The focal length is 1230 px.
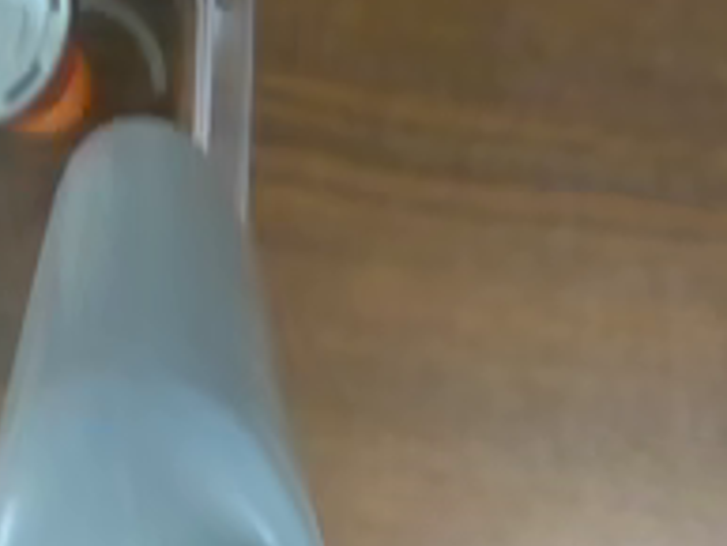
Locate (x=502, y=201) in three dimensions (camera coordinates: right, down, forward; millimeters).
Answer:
(35, -18, 342)

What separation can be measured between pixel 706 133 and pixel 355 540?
5.57 inches

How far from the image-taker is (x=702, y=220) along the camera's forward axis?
34.9 cm

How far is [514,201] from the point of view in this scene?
1.122ft

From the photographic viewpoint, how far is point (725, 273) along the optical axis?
0.351m

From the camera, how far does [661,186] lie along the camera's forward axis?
34.6 centimetres

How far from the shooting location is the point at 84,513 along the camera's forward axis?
0.095 meters

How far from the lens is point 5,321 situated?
0.328m

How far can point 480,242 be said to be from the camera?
34.2 cm

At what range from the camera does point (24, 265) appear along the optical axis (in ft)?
1.071

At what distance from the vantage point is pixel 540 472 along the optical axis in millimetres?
351

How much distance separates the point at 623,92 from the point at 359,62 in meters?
0.068

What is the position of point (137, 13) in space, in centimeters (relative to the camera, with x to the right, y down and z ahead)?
(-6.0, -6.8, 32.4)

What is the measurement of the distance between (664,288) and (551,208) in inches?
1.47

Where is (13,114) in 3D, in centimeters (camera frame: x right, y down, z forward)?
(-5.4, -2.5, 18.6)
